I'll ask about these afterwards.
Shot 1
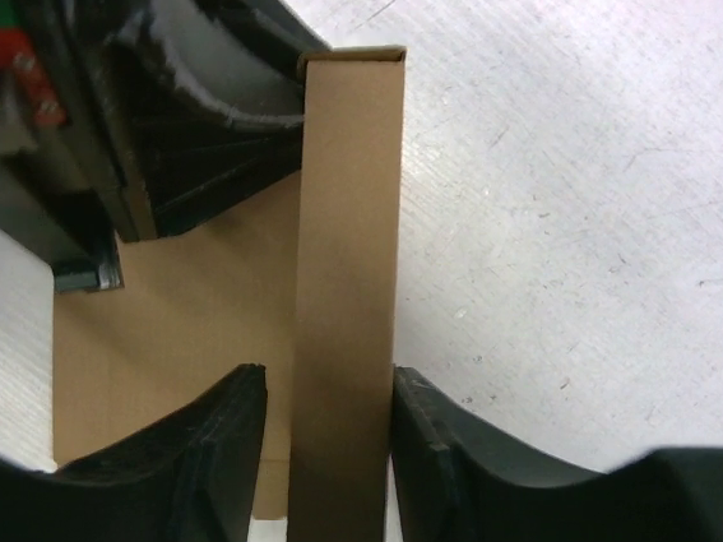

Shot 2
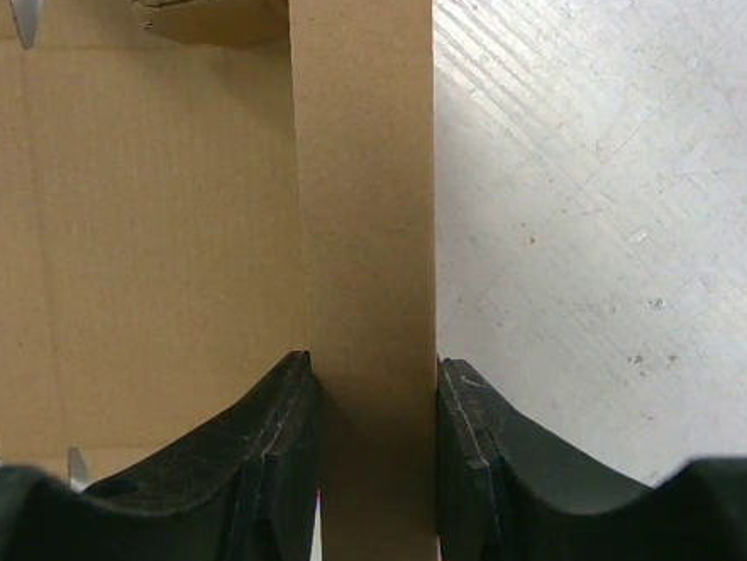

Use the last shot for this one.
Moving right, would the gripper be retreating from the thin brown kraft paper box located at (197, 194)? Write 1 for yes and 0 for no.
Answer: 1
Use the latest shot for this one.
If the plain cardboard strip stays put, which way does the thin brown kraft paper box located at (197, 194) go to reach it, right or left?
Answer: Right
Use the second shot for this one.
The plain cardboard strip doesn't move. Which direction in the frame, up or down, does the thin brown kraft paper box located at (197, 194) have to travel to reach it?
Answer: Up
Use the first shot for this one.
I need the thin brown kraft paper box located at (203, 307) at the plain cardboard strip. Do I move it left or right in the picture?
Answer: Right
